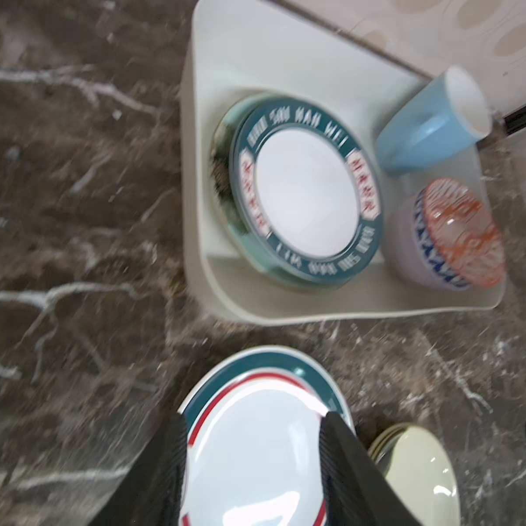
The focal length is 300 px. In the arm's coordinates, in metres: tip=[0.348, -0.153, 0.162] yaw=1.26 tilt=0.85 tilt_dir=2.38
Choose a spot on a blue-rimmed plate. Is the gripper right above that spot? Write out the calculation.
Blue-rimmed plate: pixel (303, 181)
Spot straight below the gripper: (158, 386)
Offset right in the picture ≈ 0.126 m
Offset up in the picture ≈ 0.183 m
Picture right, in the arm's axes = (cos(yaw), sin(yaw)) = (cos(1.26), sin(1.26)) = (0.306, 0.952)
Picture up, in the arm's axes = (-sin(yaw), cos(yaw)) = (-0.952, 0.306)
Move = offset right · picture right + offset up · picture up = 0.126 · (0.306, 0.952) + 0.183 · (-0.952, 0.306) = (-0.136, 0.176) m
Goal = tip + move = (0.348, -0.153) + (-0.136, 0.176) = (0.212, 0.023) m
Length of the move = √((-0.136)² + 0.176²) = 0.222 m
Lined up (within 0.02 m)? 0.222 ≥ 0.02, so no
